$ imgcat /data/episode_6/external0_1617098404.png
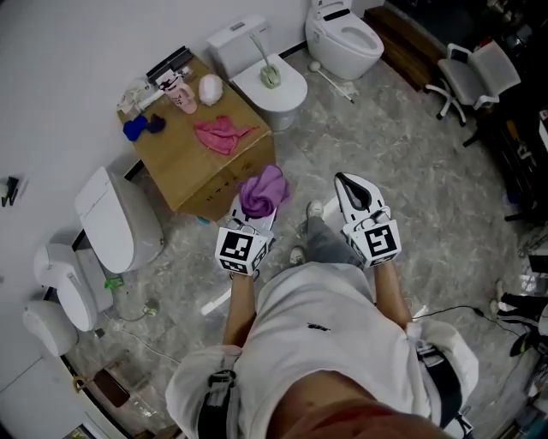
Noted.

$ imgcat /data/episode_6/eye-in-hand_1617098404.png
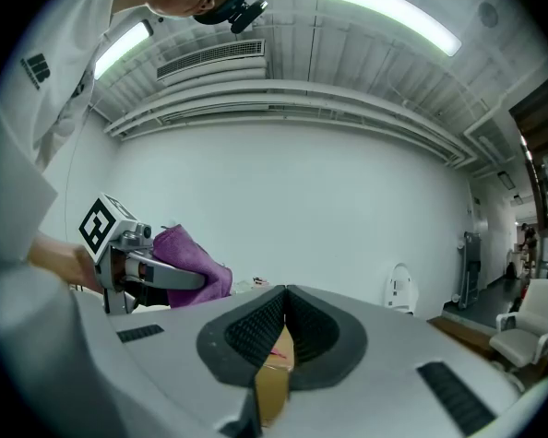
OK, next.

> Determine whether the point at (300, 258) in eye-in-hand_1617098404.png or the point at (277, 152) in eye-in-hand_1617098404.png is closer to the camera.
the point at (300, 258) in eye-in-hand_1617098404.png
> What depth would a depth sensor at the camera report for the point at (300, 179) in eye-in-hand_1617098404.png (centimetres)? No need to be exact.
144 cm
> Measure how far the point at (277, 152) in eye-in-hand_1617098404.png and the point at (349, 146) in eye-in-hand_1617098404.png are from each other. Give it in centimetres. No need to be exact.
89 cm
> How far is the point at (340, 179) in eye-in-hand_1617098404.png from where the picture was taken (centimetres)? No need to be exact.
140 cm
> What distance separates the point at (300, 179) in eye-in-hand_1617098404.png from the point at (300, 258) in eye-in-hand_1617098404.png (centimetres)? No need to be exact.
83 cm
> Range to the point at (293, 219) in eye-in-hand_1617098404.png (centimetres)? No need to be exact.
138 cm
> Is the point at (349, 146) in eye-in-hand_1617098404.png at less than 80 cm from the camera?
nope
